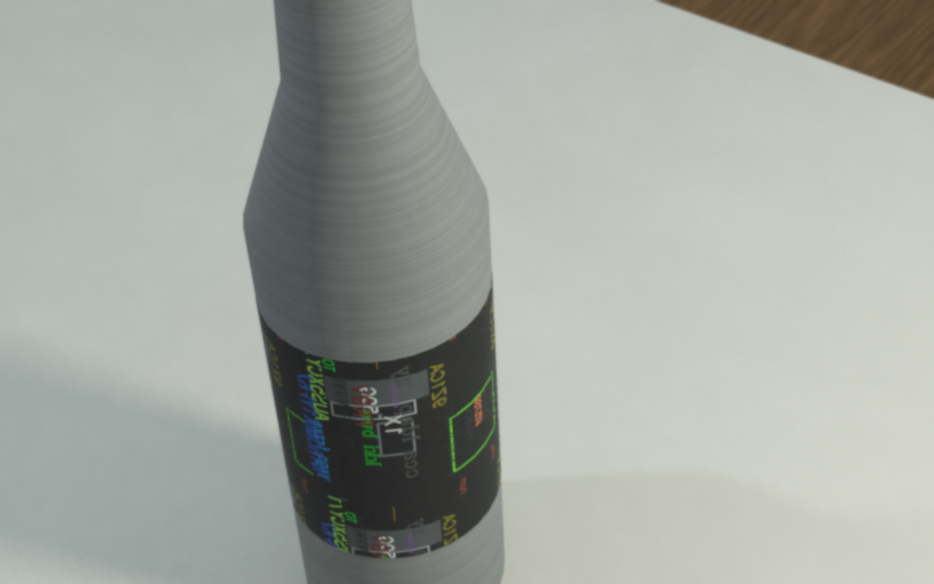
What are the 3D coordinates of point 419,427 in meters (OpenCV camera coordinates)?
(-0.012, 0.034, 0.406)

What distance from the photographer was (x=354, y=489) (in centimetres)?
42.0

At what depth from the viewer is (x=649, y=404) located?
53.1 cm

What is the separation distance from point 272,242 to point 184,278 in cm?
21.8

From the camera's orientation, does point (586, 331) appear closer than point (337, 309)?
No

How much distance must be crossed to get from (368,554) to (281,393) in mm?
55

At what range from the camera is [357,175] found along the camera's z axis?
14.22 inches

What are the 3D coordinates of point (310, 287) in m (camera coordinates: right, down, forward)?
(-0.036, -0.001, 0.374)

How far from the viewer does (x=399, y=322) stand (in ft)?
1.248

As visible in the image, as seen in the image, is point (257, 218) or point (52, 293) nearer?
point (257, 218)

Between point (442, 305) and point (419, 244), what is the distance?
0.019 meters

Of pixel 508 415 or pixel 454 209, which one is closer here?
pixel 454 209

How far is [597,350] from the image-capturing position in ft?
1.805

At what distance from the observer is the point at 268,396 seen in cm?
54.1

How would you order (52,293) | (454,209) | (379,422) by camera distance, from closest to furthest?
(454,209) < (379,422) < (52,293)

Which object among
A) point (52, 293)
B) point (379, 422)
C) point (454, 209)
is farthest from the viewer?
point (52, 293)

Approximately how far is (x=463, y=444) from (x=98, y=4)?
0.386 meters

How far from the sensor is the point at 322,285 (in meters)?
0.373

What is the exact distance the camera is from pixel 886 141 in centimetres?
62.7

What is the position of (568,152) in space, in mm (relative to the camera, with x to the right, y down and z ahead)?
(39, -55, 632)

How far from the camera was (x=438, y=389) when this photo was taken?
400mm

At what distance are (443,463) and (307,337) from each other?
5.6cm

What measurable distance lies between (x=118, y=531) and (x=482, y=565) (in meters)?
0.120
